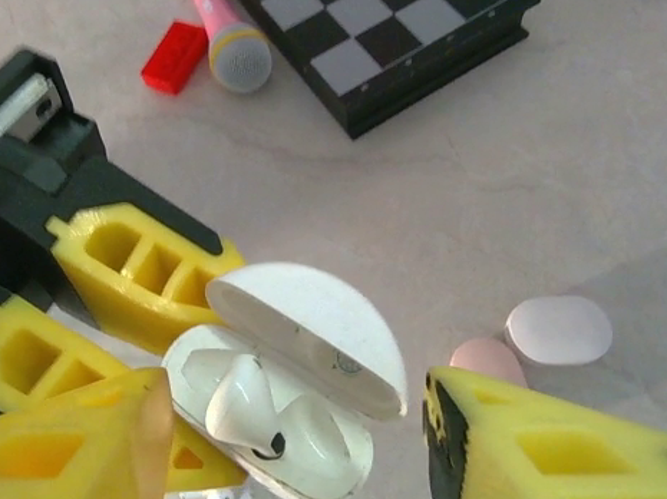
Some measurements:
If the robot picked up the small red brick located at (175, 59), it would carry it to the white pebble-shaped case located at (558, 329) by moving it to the right in the frame.
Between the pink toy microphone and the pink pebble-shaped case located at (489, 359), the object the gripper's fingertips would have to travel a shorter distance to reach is the pink pebble-shaped case.
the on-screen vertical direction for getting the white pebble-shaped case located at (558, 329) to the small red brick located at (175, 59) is up
